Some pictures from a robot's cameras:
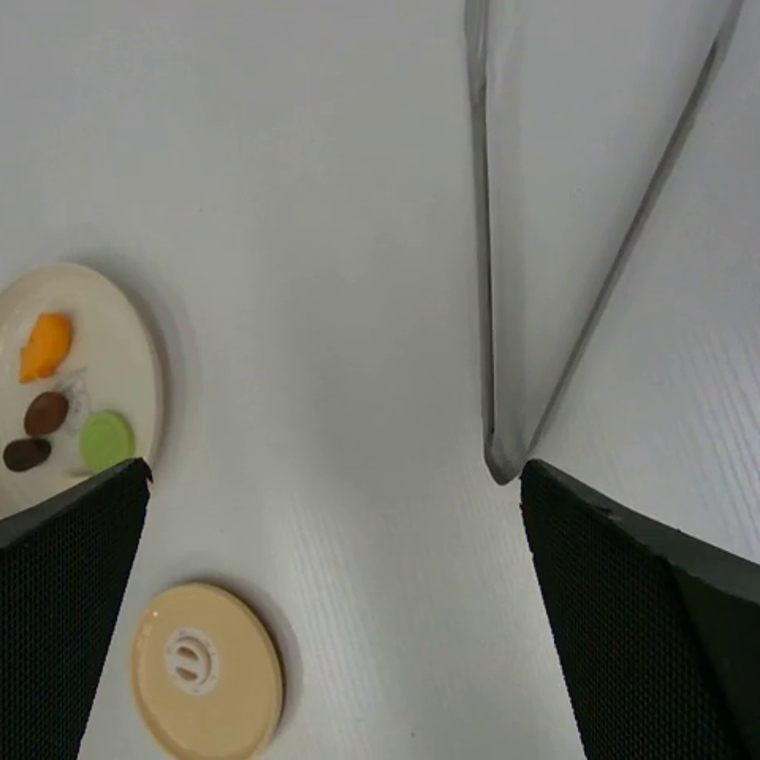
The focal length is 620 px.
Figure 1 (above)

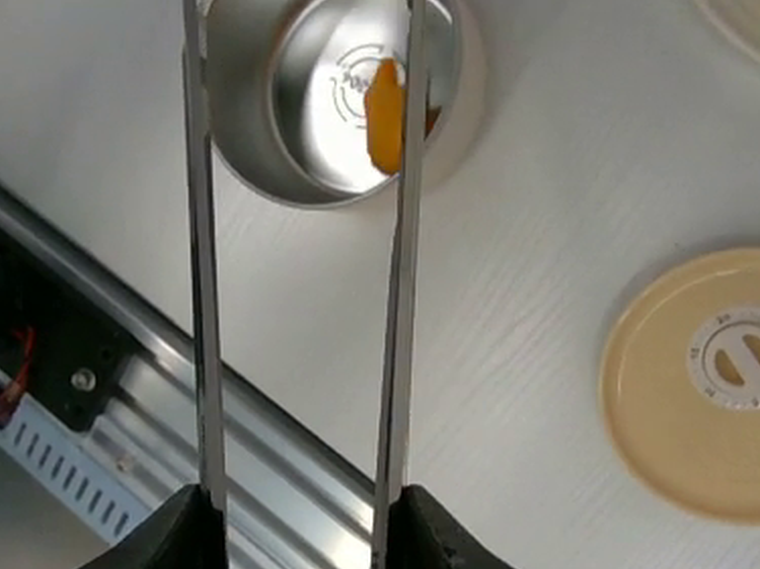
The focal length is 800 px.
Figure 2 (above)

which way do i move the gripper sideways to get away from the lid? left
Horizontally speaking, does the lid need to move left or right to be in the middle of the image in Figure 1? right
